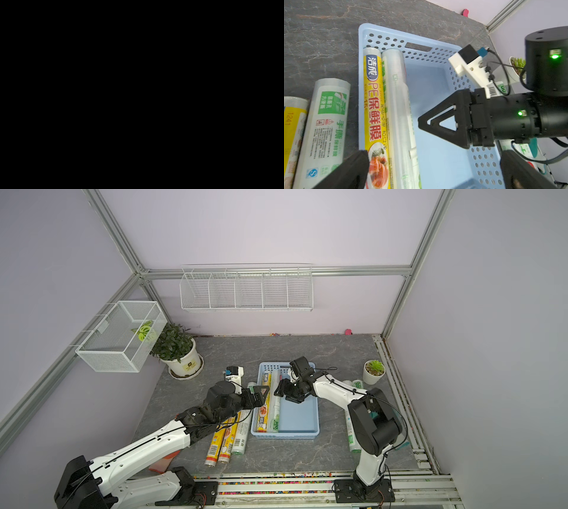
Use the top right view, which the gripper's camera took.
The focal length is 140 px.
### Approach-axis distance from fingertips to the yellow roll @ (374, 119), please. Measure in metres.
Only counting the approach direction, the yellow roll @ (374, 119) is forward of the fingertip plane by 0.112 m.

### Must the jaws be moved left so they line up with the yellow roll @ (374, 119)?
Yes

